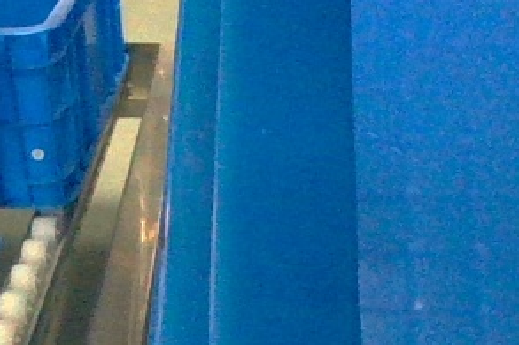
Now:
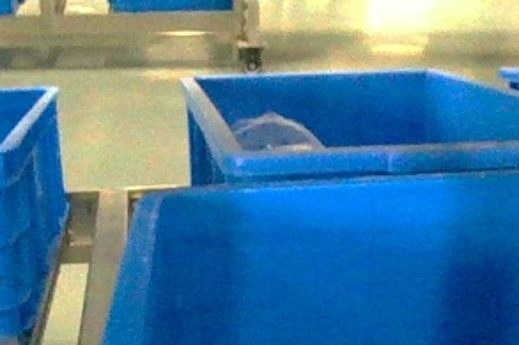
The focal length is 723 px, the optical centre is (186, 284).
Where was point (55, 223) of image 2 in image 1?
[111, 81]
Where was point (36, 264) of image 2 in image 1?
[83, 134]
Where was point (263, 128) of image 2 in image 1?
out of view
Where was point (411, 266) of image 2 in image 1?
hidden
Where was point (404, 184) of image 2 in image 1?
hidden
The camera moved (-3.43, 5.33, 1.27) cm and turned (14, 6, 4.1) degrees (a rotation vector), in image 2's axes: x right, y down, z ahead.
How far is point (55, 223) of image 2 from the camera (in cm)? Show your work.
Match in image 1: (111, 81)
Lens distortion: small
Corrected for the turn = (111, 81) rotated by (-14, -6, -4.1) degrees = (29, 269)
Parallax in y = 269 - 223 = 46 px
Pixels from centre = 269 - 284 = -15 px
Depth = (focal length * move down - pixels from centre * move ahead) / parallax = (723 * 5.33 - (-15) * 1.27) / 46 = (3853.59 - (-19.05)) / 46 = 3872.64 / 46 = 84.2 cm
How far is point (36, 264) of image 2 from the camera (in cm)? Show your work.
Match in image 1: (83, 134)
Lens distortion: small
Corrected for the turn = (83, 134) rotated by (-14, -6, -4.1) degrees = (3, 322)
Parallax in y = 322 - 264 = 58 px
Pixels from centre = 322 - 284 = 38 px
Depth = (focal length * move down - pixels from centre * move ahead) / parallax = (723 * 5.33 - 38 * 1.27) / 58 = (3853.59 - 48.26) / 58 = 3805.33 / 58 = 65.6 cm
